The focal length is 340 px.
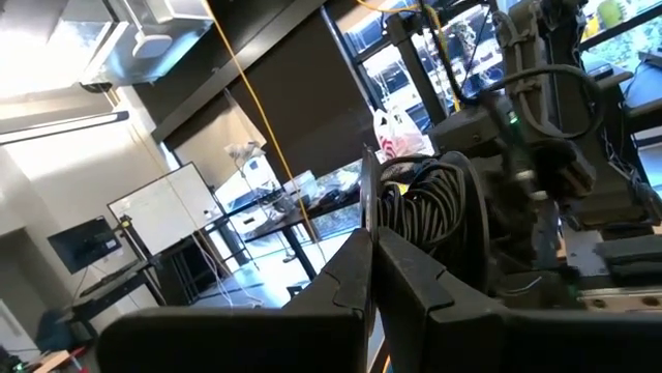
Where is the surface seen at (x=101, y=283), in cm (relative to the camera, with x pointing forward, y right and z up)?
(262.2, -184.1, -74.0)

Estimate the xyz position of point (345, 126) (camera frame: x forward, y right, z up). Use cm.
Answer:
(345.2, 12.2, 64.7)

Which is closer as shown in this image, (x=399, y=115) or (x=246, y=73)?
(x=399, y=115)

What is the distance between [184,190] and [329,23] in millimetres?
2560

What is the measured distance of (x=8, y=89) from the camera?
10.407 feet

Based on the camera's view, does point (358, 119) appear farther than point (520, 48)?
Yes

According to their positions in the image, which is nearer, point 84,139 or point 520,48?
point 520,48

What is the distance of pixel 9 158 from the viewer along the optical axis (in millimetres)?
3361

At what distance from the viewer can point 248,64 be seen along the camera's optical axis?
363.2 cm

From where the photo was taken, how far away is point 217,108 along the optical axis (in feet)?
13.058

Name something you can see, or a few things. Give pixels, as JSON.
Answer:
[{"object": "wound turns", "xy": [415, 238]}, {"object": "single strand", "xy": [422, 216]}]

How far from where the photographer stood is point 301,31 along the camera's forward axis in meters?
3.345

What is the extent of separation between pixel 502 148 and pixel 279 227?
234.4cm

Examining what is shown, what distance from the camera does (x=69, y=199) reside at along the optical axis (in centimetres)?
362.6

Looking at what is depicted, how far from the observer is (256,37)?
3.502 metres

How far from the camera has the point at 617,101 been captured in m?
0.734

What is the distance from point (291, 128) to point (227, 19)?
1.344 m

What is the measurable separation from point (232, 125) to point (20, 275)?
2.750 metres
